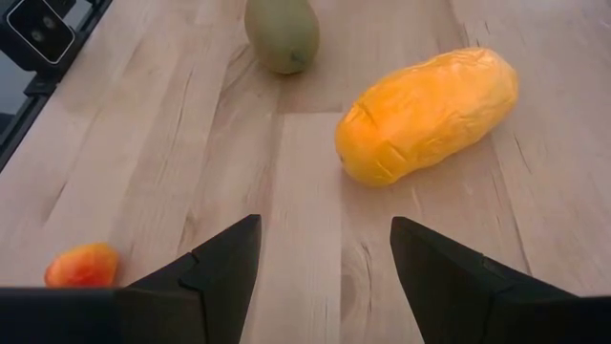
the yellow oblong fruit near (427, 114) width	5.1 centimetres
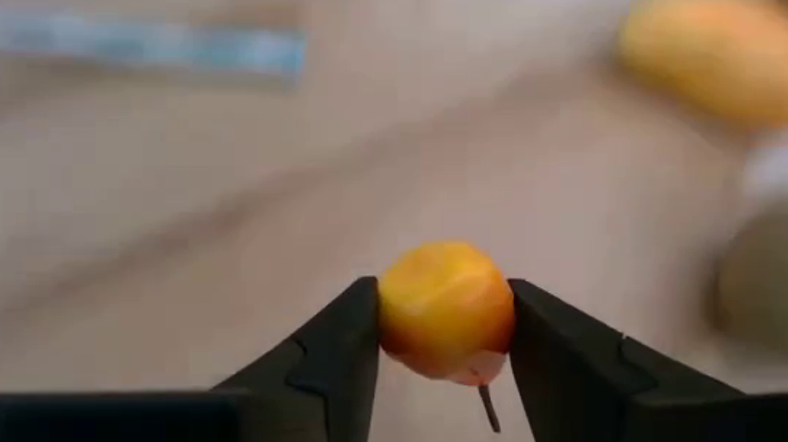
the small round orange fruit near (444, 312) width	2.8 centimetres
